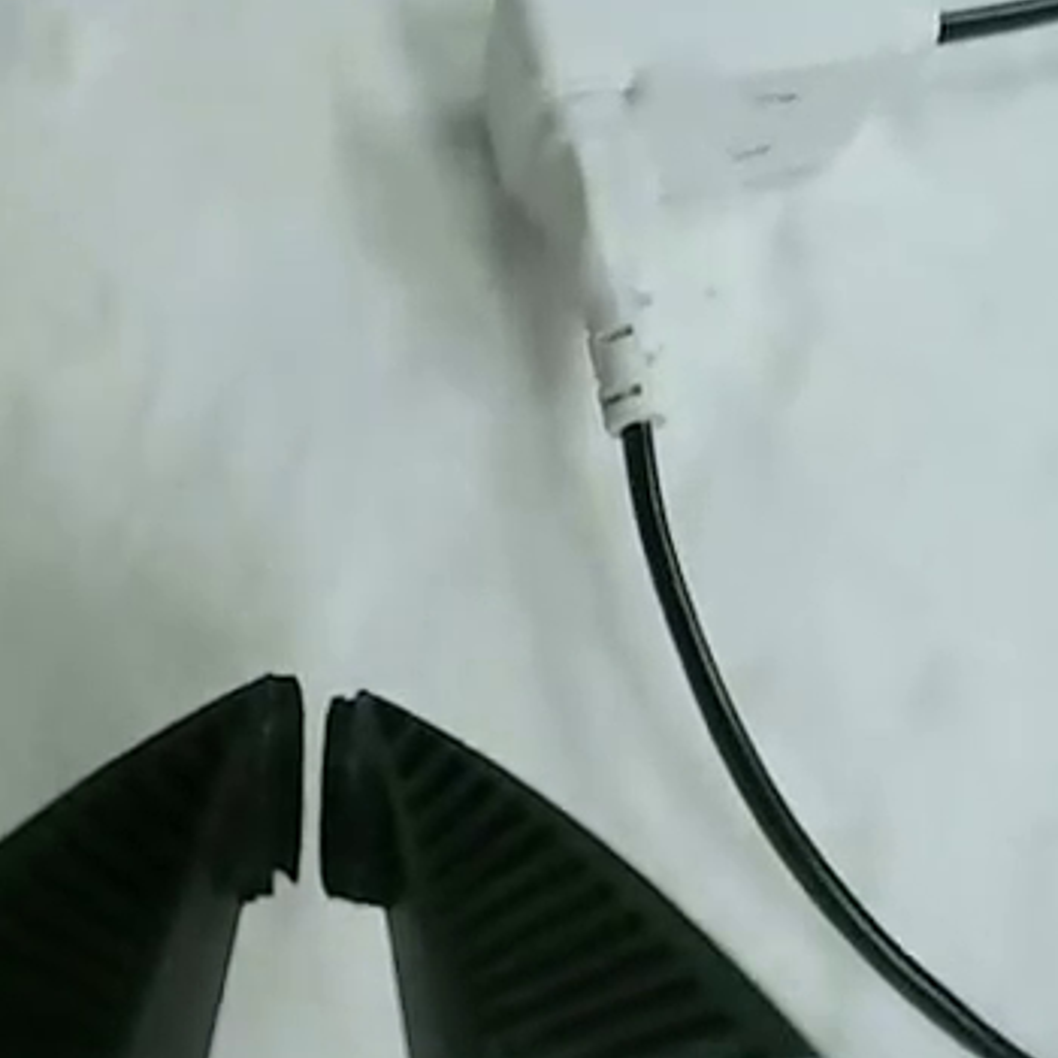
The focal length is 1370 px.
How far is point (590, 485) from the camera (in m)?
0.18
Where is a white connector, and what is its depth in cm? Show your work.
Pixel: (675, 64)
Edge pixels: (498, 1), (748, 187)
Size in pixels = √((748 − 498)² + (187 − 1)²) = 312 px
Actual size ≈ 4.2 cm
Distance from the camera = focal length × actual size / size in pixels = 1370 × 4.2 / 312 = 18.4 cm
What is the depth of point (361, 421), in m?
0.18
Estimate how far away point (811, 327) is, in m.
0.18
